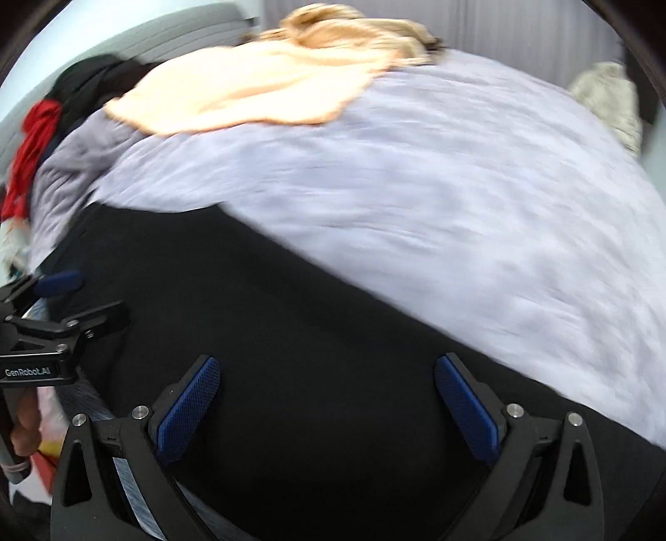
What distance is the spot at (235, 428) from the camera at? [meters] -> 0.097
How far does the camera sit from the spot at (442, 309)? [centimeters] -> 13.1
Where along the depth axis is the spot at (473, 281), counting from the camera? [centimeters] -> 13.7
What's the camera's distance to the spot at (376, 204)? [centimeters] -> 18.4
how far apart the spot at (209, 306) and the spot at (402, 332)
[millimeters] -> 106
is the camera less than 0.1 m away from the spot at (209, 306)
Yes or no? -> no
